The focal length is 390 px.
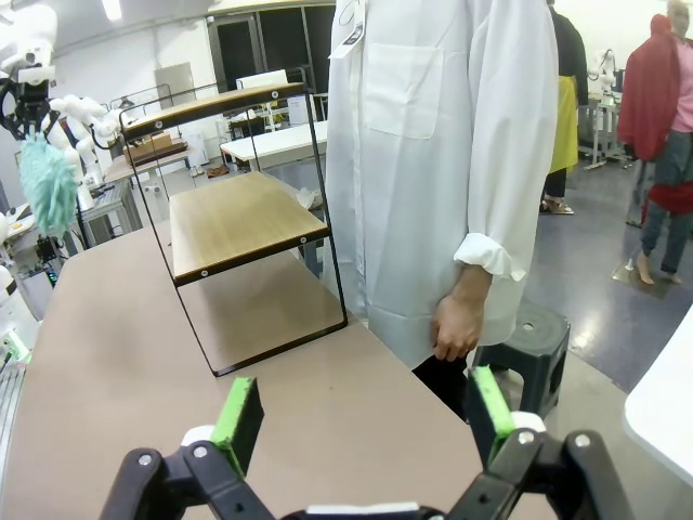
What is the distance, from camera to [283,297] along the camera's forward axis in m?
0.670

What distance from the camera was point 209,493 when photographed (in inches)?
3.19

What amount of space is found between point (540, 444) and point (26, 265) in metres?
3.093

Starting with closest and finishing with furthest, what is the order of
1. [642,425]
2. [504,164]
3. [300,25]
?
1. [642,425]
2. [504,164]
3. [300,25]

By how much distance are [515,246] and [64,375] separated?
75.7cm

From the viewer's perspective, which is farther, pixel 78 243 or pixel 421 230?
pixel 78 243

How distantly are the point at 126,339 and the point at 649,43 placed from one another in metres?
2.193

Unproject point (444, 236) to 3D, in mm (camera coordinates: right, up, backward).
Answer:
(146, 49, -572)

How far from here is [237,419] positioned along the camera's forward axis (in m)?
0.114

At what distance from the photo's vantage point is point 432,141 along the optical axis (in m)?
0.519

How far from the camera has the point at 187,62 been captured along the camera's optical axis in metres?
5.090

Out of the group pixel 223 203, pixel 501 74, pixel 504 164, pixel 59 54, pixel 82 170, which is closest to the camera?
pixel 501 74

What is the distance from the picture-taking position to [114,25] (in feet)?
13.679

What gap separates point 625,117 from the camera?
1467 mm

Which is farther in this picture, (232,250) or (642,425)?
(232,250)

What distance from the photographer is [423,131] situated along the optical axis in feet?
1.697

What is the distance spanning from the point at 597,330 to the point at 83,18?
6.601 meters

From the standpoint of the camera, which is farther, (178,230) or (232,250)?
(178,230)

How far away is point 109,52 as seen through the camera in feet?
14.416

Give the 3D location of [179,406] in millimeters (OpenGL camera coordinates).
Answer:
(-223, -183, -465)

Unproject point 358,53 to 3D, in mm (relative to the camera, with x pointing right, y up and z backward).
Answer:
(18, 333, -540)

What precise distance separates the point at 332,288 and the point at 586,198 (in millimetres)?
2961

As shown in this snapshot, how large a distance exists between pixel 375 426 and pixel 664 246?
8.623ft
